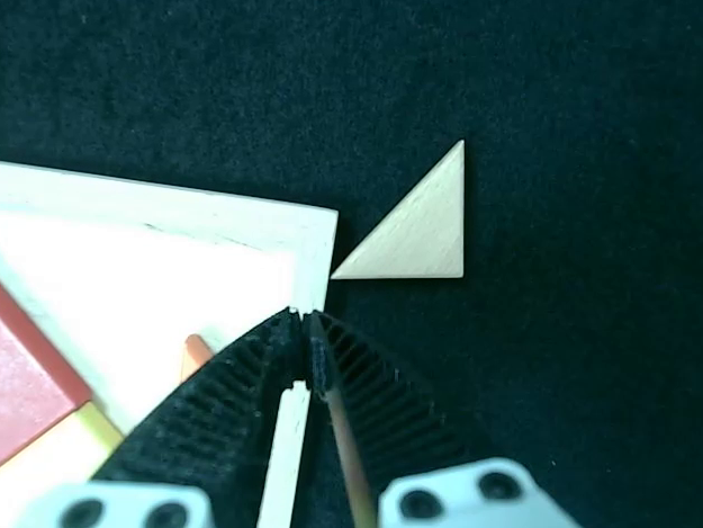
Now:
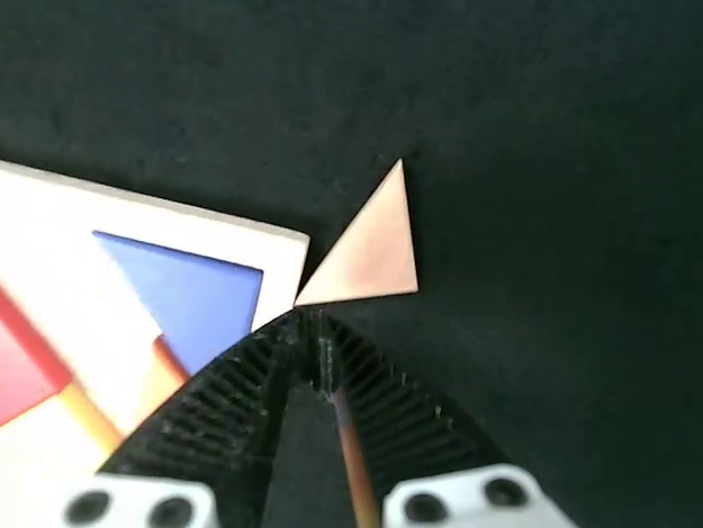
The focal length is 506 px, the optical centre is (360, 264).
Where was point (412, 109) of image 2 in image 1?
[477, 90]
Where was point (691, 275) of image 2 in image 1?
out of view
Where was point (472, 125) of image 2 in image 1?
[537, 106]
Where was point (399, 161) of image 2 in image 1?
[461, 141]
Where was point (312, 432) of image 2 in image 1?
hidden
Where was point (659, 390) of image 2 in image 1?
out of view
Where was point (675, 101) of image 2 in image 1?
out of view
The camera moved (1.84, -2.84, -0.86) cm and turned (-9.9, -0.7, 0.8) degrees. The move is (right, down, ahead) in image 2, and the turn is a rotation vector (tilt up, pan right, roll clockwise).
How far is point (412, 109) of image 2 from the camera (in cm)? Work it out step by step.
Same point in image 1: (477, 90)
Lens distortion: small
Corrected for the turn = (477, 90) rotated by (9.9, 0.7, -0.8) degrees = (490, -18)
Disparity in y = -18 - 109 = -127 px
Pixels from centre = -18 - 264 = -282 px
Depth = (focal length * move down - pixels from centre * move ahead) / disparity = (506 * (-2.84) - (-282) * (-0.86)) / (-127) = (-1437.04 - 242.52) / (-127) = -1679.56 / (-127) = 13.2 cm
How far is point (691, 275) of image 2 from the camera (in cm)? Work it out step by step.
Same point in image 1: out of view, so can't triangulate
Depth by eye ≈ 14.5 cm
